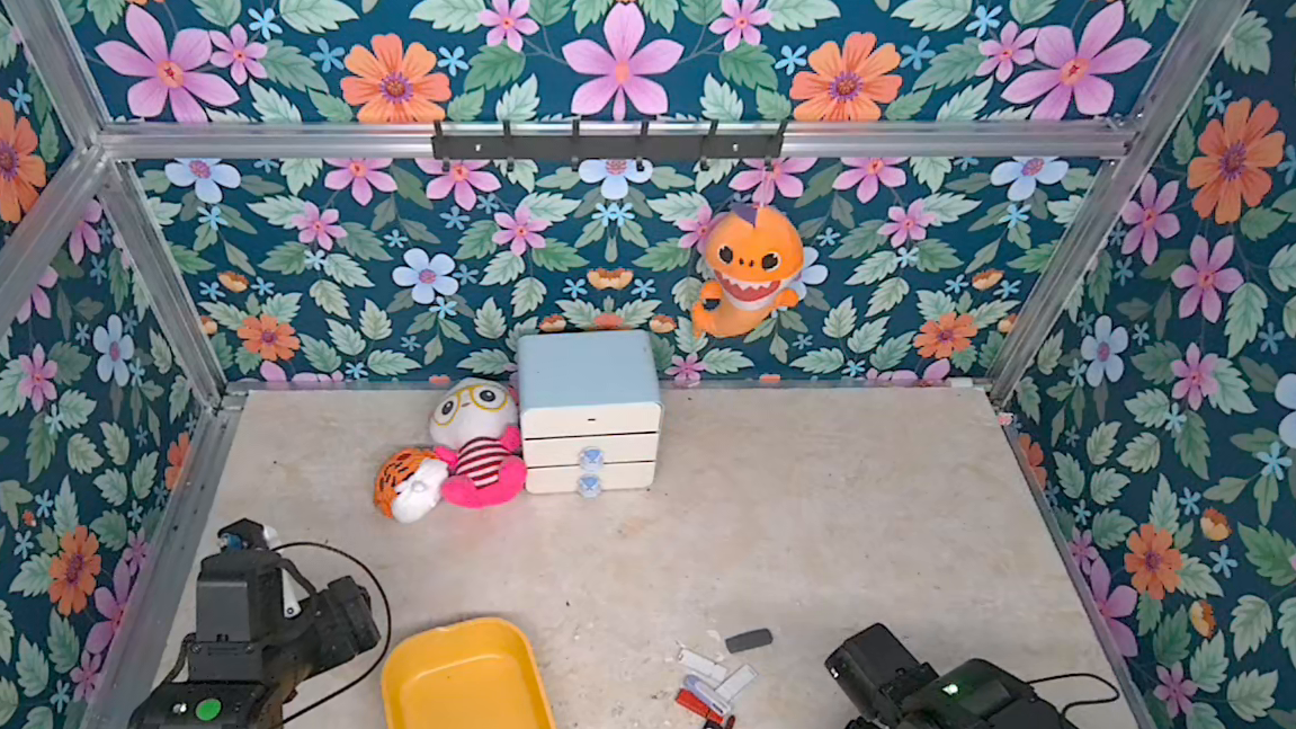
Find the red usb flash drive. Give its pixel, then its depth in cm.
(691, 700), 92.1 cm
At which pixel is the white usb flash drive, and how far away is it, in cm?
(693, 664), 94.7 cm
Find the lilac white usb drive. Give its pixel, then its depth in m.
(742, 676), 0.934 m
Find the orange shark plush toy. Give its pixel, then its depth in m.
(754, 252), 0.982 m
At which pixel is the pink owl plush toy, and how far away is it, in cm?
(477, 427), 108.5 cm
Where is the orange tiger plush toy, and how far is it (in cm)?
(410, 483), 103.5 cm
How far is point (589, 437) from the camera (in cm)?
101.4
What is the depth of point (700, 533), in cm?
106.9
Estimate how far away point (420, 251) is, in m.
1.095
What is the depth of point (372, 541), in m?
1.077
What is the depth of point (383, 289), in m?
1.134
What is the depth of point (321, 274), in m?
1.115
